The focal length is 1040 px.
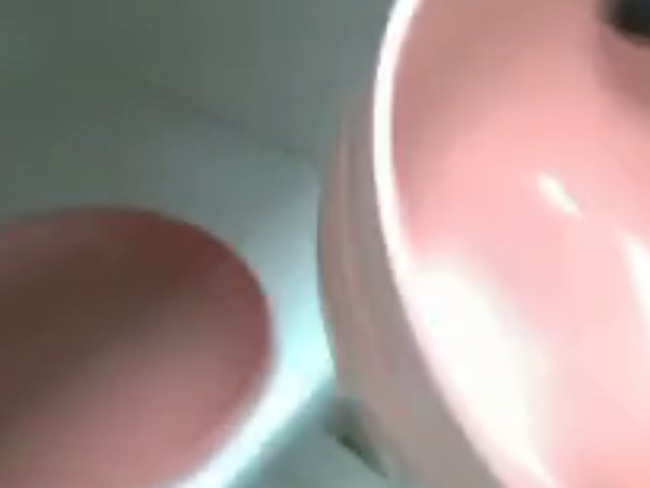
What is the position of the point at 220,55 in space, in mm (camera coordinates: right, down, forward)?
(-57, -101, 579)

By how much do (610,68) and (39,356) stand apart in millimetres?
283

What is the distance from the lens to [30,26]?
0.657 meters

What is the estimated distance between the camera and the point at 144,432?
43.2 cm

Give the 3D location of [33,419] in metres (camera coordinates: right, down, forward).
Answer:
(-0.121, 0.074, 0.426)

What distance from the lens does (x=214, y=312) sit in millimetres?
482

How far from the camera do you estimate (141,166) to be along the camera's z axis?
1.919 ft

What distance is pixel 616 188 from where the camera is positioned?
0.268 meters

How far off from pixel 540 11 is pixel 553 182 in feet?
0.136

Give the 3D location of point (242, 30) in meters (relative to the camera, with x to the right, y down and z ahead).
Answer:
(-0.044, -0.112, 0.562)

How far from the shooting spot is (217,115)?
0.605m

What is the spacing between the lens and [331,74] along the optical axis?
544 mm

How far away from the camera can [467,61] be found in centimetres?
25.0

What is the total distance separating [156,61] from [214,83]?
4.1cm

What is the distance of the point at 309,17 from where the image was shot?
53.3 cm

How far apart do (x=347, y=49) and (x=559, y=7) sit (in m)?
0.280
